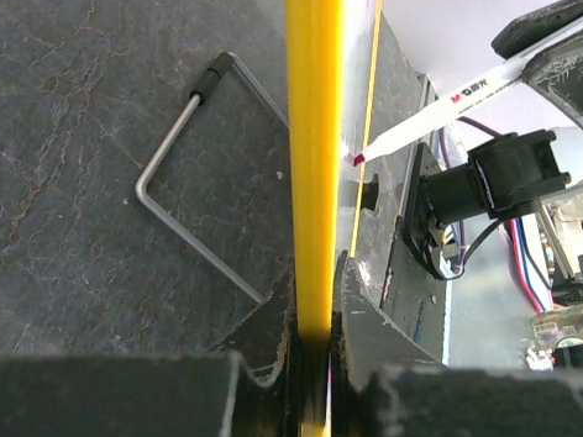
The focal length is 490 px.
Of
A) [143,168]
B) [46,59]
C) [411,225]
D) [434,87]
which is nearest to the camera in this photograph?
[46,59]

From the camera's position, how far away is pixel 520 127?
2.640 feet

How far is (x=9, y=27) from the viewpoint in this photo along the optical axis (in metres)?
0.21

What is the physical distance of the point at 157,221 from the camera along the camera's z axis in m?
0.25

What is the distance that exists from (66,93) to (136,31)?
0.07 metres

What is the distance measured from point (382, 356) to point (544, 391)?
4.9cm

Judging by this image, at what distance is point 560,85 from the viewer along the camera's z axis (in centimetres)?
17.6

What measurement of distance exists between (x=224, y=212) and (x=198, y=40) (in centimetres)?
11.9

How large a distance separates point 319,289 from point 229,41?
0.30 metres

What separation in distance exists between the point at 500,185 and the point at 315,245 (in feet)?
1.53

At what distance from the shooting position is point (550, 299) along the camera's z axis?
1.05 m

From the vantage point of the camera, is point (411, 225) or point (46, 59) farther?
point (411, 225)

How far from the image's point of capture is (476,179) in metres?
0.51

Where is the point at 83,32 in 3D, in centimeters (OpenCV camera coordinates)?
(-10.3, -9.3, 24.5)

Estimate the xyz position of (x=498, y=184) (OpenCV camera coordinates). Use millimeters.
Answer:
(215, -35, 488)

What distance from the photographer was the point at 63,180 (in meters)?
0.21

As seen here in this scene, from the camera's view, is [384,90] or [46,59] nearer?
[46,59]

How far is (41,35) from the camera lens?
0.740ft

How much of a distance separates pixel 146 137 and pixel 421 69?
24.97 inches

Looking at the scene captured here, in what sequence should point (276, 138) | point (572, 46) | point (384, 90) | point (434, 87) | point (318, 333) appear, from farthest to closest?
point (434, 87) > point (384, 90) > point (276, 138) > point (572, 46) > point (318, 333)

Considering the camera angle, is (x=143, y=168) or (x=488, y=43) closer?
(x=143, y=168)

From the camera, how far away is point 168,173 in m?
0.26

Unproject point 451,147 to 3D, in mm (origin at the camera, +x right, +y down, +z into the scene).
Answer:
(264, -117, 781)
